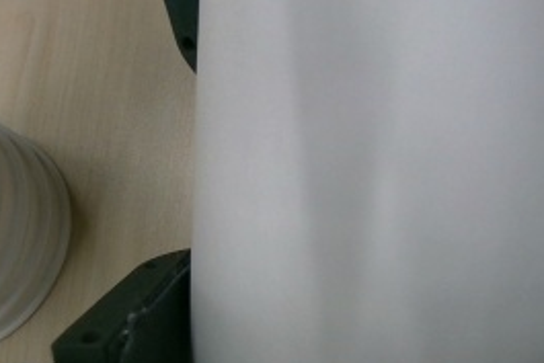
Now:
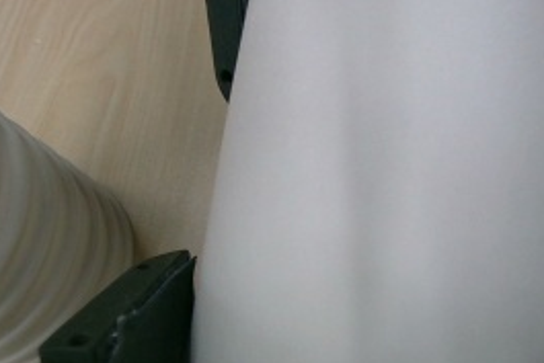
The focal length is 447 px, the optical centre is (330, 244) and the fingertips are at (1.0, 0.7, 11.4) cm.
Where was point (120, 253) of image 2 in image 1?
[60, 215]
